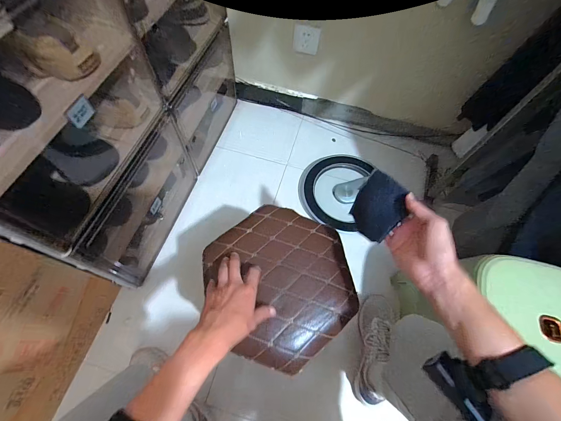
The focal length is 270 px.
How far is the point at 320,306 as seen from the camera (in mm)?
486

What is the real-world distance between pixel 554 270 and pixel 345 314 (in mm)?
482

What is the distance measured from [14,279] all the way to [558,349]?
3.604ft

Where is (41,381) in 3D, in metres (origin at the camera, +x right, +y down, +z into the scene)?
(-0.558, 0.398, 0.626)

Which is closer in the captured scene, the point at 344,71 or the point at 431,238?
the point at 431,238

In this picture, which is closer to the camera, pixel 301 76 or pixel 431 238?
pixel 431 238

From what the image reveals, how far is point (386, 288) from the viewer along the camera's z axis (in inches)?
32.25

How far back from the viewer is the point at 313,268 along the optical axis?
1.684 feet

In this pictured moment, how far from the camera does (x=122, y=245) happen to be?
2.319ft

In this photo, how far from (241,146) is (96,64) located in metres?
0.662

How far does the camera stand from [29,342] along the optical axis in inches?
22.38

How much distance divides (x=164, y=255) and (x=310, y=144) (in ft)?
2.370

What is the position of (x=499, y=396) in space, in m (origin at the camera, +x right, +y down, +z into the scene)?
(0.220, 0.187, 0.269)

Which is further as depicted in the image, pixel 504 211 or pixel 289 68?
pixel 289 68

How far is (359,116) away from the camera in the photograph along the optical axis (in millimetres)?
1178

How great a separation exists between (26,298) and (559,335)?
1042 mm

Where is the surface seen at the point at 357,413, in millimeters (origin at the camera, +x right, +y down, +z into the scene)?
(210, 553, 732)

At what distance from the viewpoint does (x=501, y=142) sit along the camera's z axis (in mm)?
733

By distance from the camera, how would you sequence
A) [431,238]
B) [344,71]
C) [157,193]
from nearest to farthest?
1. [431,238]
2. [157,193]
3. [344,71]

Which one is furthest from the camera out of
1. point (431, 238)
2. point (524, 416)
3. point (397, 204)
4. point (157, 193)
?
point (157, 193)

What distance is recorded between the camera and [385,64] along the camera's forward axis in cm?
102.8

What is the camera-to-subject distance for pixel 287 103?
3.945 ft

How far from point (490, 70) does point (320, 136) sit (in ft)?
1.990
